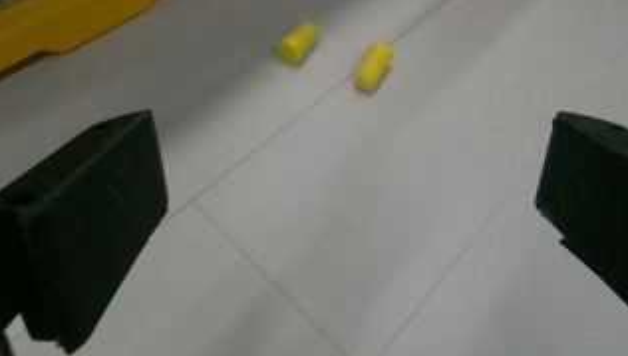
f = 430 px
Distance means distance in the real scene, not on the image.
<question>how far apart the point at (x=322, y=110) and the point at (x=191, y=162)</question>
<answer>6.4 cm</answer>
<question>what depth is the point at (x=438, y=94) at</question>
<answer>21.2 cm</answer>
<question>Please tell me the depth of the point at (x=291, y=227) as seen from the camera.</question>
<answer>17.2 cm</answer>
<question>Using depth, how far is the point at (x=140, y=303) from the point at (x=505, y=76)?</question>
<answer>20.0 cm</answer>
